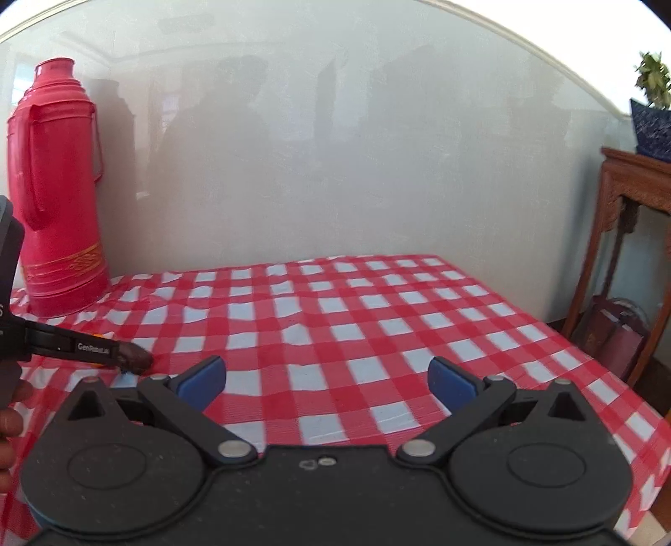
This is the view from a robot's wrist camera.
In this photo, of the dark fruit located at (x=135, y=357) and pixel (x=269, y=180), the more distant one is pixel (x=269, y=180).
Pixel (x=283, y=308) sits 36.7 cm from the camera.
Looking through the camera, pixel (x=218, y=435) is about 6.0 cm away.
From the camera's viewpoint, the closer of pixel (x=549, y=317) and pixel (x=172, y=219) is pixel (x=172, y=219).
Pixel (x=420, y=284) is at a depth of 44.9 cm.
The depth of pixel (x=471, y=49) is 45.5 cm.
